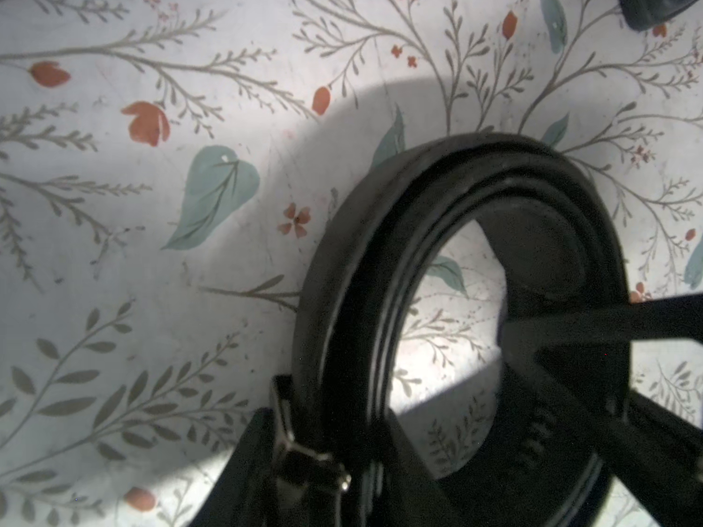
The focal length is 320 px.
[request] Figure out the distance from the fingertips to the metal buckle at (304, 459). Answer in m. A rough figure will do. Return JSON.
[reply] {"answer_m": 0.02}
